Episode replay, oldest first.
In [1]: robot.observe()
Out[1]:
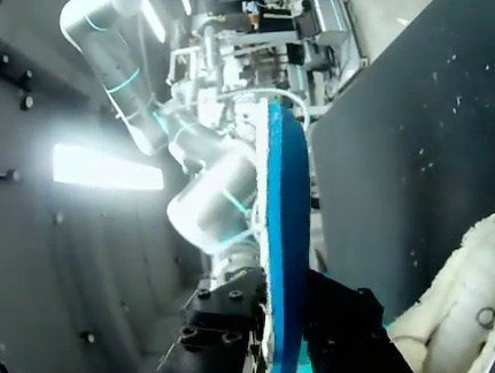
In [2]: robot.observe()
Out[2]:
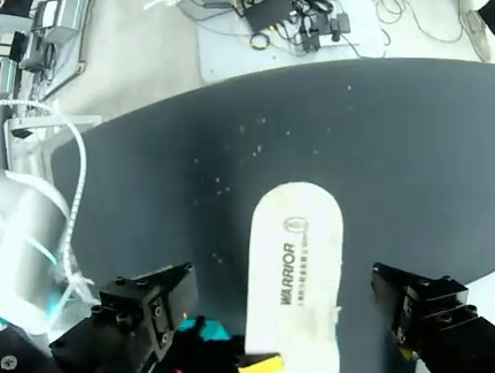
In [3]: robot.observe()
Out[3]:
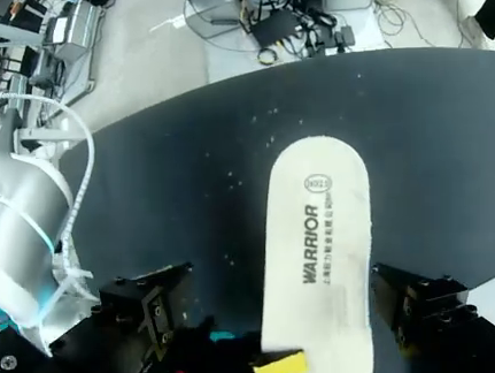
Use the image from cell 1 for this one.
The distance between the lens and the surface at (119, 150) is 3.50 metres.
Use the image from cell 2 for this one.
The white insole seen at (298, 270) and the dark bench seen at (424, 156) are 0.25 metres apart.
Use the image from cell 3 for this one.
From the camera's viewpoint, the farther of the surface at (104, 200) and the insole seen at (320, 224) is the surface at (104, 200).
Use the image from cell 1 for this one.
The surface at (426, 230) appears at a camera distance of 0.21 metres.
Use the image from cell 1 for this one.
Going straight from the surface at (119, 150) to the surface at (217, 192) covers 3.80 metres.
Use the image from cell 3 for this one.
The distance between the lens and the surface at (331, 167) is 0.14 metres.
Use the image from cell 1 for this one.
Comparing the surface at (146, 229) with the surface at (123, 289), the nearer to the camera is the surface at (123, 289).
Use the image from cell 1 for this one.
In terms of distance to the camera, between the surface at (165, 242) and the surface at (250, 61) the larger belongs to the surface at (165, 242).
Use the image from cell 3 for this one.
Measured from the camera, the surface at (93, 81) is 1.37 metres away.
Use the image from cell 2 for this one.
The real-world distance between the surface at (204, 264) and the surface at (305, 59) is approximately 0.84 metres.
